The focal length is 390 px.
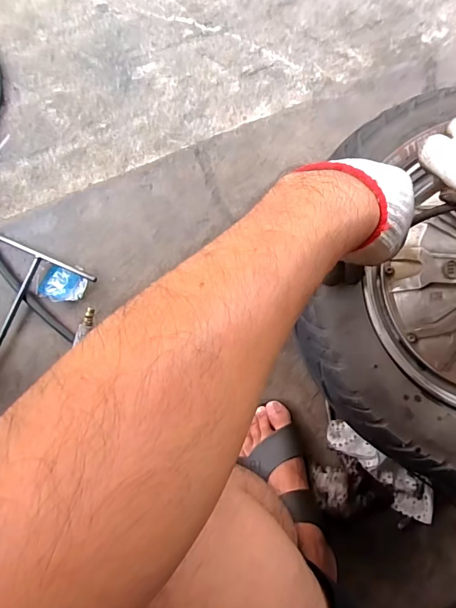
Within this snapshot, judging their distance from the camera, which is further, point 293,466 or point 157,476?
point 293,466

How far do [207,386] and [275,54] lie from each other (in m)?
0.711

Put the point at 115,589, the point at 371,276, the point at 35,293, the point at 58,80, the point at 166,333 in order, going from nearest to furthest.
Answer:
the point at 115,589
the point at 166,333
the point at 371,276
the point at 35,293
the point at 58,80

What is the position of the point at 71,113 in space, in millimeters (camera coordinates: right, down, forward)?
(-269, -327, 671)

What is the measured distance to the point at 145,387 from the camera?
127mm

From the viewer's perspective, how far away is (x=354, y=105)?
0.626m

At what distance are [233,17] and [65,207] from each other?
0.458m

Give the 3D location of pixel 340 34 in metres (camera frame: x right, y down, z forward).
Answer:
(0.193, -0.465, 0.673)

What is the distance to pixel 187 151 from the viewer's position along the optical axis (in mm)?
621

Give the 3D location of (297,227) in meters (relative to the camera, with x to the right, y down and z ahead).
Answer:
(0.032, -0.035, 0.178)

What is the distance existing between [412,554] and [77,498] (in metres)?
0.616

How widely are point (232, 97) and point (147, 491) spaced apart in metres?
0.673

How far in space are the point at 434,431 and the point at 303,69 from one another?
1.975 ft

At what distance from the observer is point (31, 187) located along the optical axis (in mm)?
641

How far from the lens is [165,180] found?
24.38 inches

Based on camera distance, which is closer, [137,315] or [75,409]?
[75,409]

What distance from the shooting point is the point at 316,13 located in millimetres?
688

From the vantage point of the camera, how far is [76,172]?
64.1cm

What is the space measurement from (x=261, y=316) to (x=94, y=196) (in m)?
0.547

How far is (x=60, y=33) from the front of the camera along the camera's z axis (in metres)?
0.721

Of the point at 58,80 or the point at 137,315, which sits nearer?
the point at 137,315

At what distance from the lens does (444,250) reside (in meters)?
0.362

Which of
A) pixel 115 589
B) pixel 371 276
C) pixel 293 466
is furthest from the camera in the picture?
pixel 293 466
